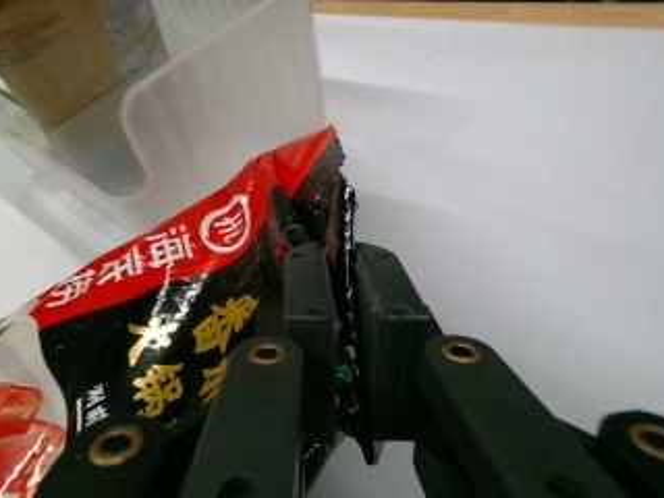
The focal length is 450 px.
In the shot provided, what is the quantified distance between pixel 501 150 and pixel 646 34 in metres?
0.130

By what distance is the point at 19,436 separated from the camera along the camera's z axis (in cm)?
13.1

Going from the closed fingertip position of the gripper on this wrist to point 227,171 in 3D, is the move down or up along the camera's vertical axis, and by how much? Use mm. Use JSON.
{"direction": "up", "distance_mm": 44}

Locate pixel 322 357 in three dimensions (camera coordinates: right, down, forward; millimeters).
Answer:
(-2, 18, 76)

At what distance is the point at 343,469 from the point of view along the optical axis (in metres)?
0.150

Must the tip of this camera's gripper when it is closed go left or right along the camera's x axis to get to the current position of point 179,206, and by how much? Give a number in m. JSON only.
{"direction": "left", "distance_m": 0.070}

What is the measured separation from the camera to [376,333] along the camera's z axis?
0.077 meters

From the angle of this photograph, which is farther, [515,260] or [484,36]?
[484,36]

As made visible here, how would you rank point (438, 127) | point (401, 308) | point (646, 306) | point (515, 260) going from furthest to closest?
point (438, 127) → point (515, 260) → point (646, 306) → point (401, 308)

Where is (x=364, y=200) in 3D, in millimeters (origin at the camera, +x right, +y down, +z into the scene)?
(16, -25, 233)

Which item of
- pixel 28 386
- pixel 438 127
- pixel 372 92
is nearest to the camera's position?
pixel 28 386

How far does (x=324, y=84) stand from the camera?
1.058 ft

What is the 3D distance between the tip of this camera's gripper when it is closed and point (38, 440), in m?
0.098

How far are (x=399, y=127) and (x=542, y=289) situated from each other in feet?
0.431

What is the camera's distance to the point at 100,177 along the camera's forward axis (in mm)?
253

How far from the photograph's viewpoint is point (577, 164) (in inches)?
8.61

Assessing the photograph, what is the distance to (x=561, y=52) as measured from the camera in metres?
0.284

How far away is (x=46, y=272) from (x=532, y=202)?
0.853ft

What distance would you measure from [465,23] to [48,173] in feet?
1.025

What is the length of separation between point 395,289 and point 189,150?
0.462 feet

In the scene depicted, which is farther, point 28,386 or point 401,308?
point 28,386

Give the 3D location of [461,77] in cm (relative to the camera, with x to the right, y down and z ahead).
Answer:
(8.1, -10.8, 28.9)

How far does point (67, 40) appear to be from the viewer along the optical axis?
20.9cm

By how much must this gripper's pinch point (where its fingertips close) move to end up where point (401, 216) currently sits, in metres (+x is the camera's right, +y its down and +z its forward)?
(0.032, -0.022, 0.107)

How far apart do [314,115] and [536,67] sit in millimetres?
139

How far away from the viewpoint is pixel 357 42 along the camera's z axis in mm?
356

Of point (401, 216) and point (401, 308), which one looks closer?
point (401, 308)
